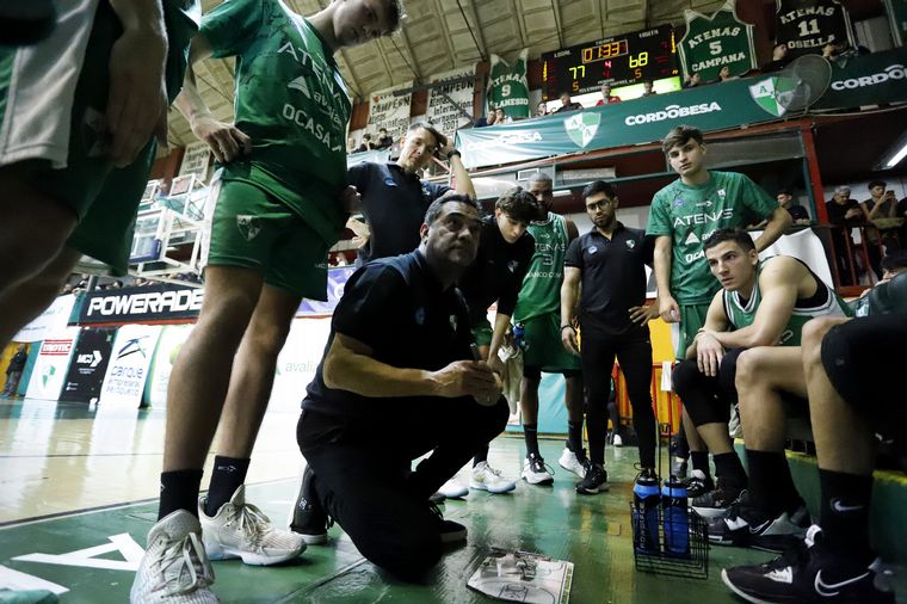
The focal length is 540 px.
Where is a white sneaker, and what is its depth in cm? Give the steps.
Pixel: (246, 534)
Opposite edges: (198, 516), (300, 553)
Apparent size = √((300 - 198)² + (553 - 516)²) = 109 px
True size ≈ 27.6 cm
Depth = focal length × true size / apparent size = 540 × 27.6 / 109 = 136.7 cm
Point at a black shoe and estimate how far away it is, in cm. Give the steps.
Pixel: (759, 528)
Opposite edges: (709, 527), (807, 528)
Apparent size = √((807 - 709)² + (528 - 527)²) = 98 px
True size ≈ 30.9 cm
Depth = focal length × true size / apparent size = 540 × 30.9 / 98 = 170.3 cm
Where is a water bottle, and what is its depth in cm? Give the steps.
Pixel: (676, 517)
Opposite edges: (672, 476), (678, 555)
Apparent size = √((678 - 672)² + (555 - 476)²) = 79 px
True size ≈ 22.3 cm
Depth = focal length × true size / apparent size = 540 × 22.3 / 79 = 152.4 cm
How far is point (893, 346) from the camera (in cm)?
122.0
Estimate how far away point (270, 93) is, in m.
1.496
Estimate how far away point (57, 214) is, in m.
0.851
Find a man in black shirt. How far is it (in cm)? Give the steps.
Pixel: (398, 399)
Opposite edges: (365, 556), (440, 198)
Apparent size = √((440 - 365)² + (556 - 198)²) = 366 px
True size ≈ 106.4 cm
Depth = focal length × true size / apparent size = 540 × 106.4 / 366 = 157.0 cm
